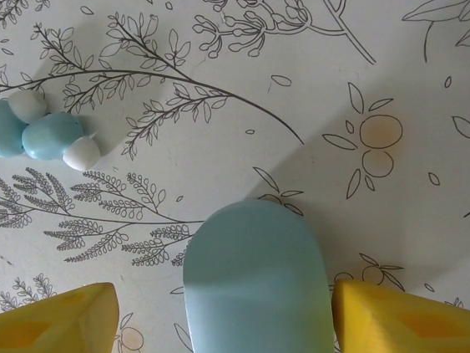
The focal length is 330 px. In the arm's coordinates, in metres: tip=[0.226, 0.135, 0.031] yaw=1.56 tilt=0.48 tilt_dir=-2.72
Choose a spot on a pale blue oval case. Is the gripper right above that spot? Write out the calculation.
Pale blue oval case: pixel (259, 291)
Going straight down, the gripper lands at: (225, 298)
Offset right in the image ≈ 0.010 m
Offset up in the image ≈ 0.004 m
Image right, in the arm's axes = (cos(yaw), sin(yaw)) = (cos(1.56), sin(1.56)) = (0.011, 1.000)
Image up, in the arm's axes = (-sin(yaw), cos(yaw)) = (-1.000, 0.011)
Move = offset right × image right + offset up × image up = 0.010 × (0.011, 1.000) + 0.004 × (-1.000, 0.011) = (-0.004, 0.010) m
Goal = tip + move = (0.226, 0.135) + (-0.004, 0.010) = (0.222, 0.145) m
Distance to move = √((-0.004)² + 0.010²) = 0.011 m
Lined up (within 0.02 m)? 0.011 < 0.02, so yes
